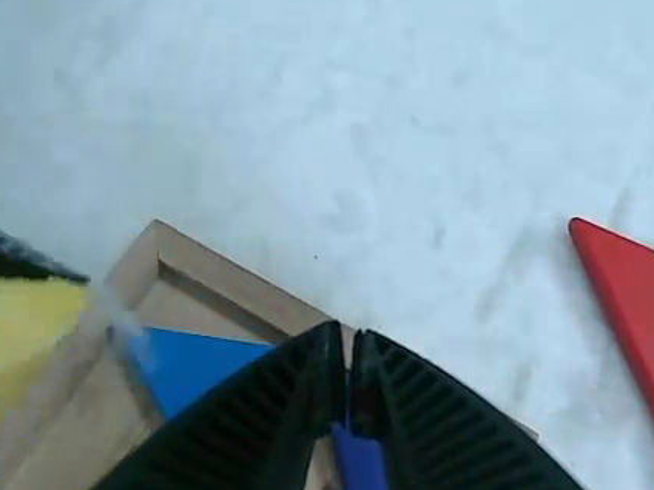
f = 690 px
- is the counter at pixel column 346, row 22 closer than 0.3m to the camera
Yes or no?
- yes
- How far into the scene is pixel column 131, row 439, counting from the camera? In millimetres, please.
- The camera is 193mm from pixel column 131, row 439.
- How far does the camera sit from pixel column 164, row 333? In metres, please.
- Pixel column 164, row 333 sits about 0.196m away.
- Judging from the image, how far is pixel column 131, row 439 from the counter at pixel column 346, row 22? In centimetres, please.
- Estimated: 14.9cm.
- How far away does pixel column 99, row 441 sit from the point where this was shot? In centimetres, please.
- About 19.4cm.
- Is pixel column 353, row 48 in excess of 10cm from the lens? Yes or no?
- yes
